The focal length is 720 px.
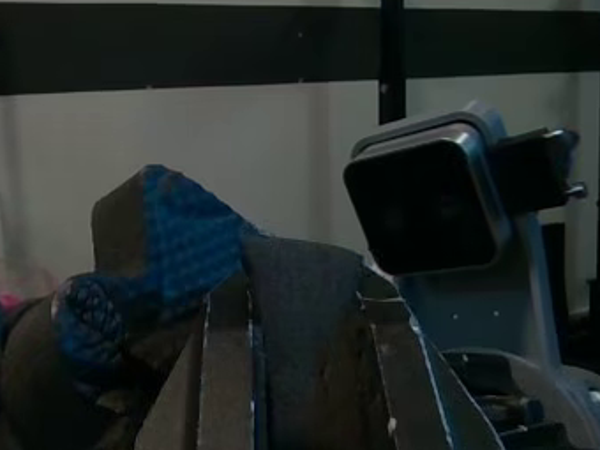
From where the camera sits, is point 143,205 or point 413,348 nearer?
point 413,348

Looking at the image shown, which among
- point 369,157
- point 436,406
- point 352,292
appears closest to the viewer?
point 436,406

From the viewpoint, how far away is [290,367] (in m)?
0.09

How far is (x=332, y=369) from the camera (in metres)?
0.09

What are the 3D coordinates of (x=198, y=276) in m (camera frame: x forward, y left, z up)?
(0.111, 0.016, -0.008)

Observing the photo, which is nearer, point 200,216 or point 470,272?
point 200,216

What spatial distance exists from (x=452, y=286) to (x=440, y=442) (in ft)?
0.54

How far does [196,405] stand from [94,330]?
0.04 metres

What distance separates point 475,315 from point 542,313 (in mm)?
19

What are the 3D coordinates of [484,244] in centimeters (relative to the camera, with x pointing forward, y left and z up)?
(21.4, -5.3, -0.5)

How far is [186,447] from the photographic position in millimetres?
71

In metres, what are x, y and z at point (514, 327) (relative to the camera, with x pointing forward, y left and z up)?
(0.225, -0.064, -0.030)

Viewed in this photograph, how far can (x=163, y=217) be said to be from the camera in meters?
0.12

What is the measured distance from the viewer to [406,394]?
0.08 m

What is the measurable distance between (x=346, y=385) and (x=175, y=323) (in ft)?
0.10

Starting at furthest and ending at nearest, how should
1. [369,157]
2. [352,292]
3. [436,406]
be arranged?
[369,157]
[352,292]
[436,406]

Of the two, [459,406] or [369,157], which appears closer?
[459,406]

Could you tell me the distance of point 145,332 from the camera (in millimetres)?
107

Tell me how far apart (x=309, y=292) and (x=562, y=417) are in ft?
0.46

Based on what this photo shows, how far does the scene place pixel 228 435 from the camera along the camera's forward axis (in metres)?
0.07

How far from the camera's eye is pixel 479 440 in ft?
0.25

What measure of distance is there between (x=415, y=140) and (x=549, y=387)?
3.14 inches

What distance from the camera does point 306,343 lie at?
0.305ft
